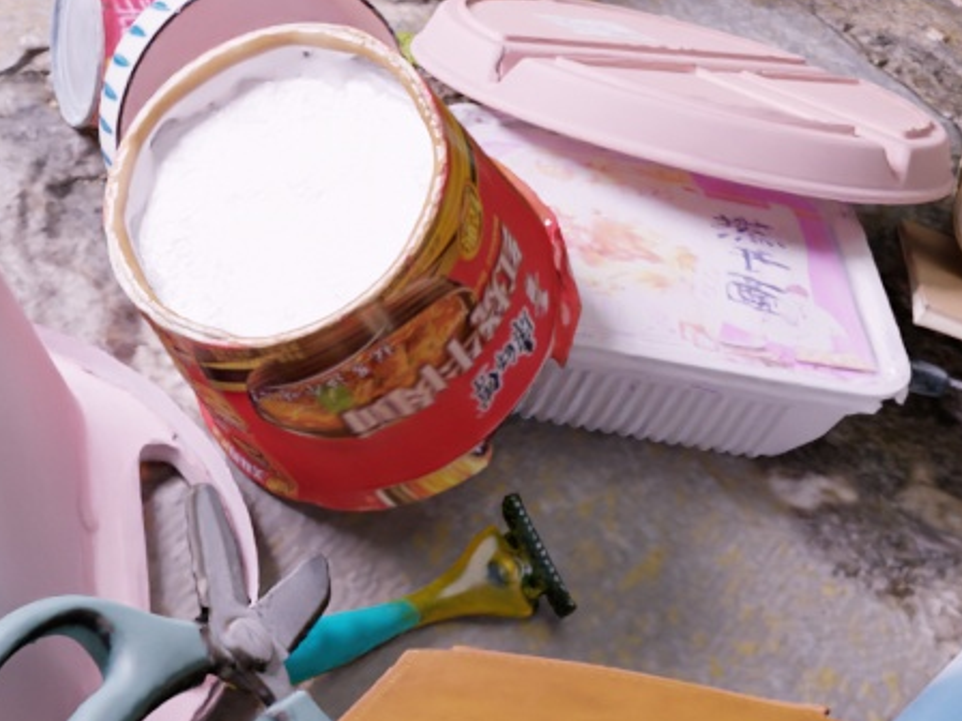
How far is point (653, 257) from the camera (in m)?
0.706
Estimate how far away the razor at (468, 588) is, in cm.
60.4
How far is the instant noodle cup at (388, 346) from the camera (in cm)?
62.3
